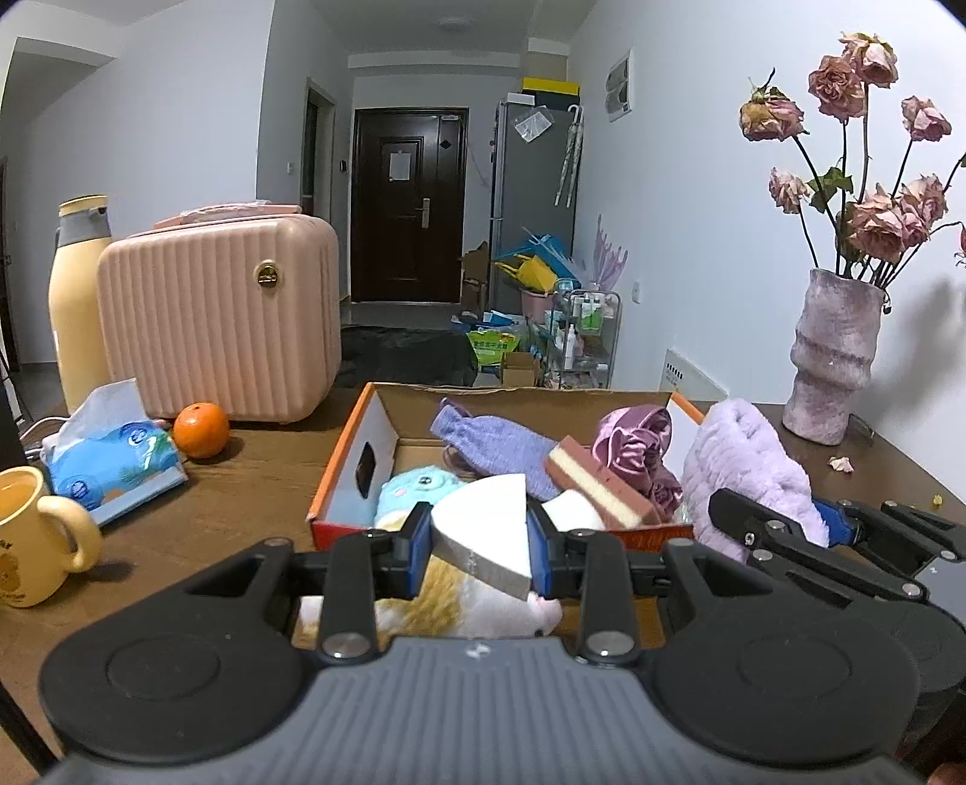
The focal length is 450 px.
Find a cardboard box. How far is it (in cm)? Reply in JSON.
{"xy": [521, 369], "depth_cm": 222.9}
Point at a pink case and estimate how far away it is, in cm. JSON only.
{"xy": [219, 304], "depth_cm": 41.6}
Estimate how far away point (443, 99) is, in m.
3.828
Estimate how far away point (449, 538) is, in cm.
13.6
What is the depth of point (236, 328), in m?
0.429
